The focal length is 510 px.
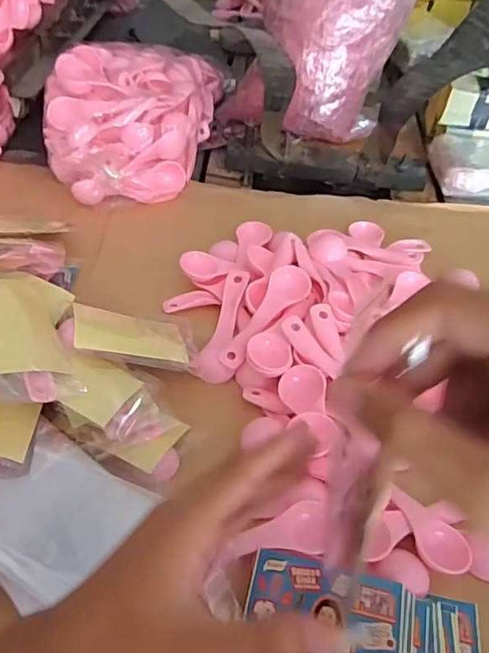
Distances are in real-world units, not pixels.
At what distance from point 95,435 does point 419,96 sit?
0.542 meters

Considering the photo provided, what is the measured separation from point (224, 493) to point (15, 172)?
53.0 centimetres

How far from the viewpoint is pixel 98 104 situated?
1.792 ft

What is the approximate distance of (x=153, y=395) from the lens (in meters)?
0.393

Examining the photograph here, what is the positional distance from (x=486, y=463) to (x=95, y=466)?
0.257 meters

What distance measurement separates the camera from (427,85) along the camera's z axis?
65.2cm

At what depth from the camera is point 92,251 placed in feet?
1.686

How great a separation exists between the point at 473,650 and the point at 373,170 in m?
0.514

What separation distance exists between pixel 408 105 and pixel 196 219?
0.927ft

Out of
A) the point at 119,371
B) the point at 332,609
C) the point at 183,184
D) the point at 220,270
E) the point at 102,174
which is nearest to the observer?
the point at 332,609

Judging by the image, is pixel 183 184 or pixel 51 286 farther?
pixel 183 184

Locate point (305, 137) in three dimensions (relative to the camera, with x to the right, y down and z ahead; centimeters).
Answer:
(7.5, -23.8, 72.3)

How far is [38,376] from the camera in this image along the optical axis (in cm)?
34.0

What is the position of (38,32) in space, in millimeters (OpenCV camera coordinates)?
(-243, -332, 637)

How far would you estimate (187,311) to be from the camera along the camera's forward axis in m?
0.469

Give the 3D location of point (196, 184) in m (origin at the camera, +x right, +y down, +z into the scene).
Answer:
(-0.060, -0.158, 0.625)

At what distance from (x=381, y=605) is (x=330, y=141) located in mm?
575

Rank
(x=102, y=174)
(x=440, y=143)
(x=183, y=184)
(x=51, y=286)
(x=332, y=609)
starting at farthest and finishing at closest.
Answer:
(x=440, y=143), (x=183, y=184), (x=102, y=174), (x=51, y=286), (x=332, y=609)

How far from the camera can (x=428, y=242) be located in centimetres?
58.5

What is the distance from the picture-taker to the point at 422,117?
806 mm

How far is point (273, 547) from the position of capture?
314 millimetres

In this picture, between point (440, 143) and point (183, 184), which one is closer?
point (183, 184)

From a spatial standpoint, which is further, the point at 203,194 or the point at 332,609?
the point at 203,194
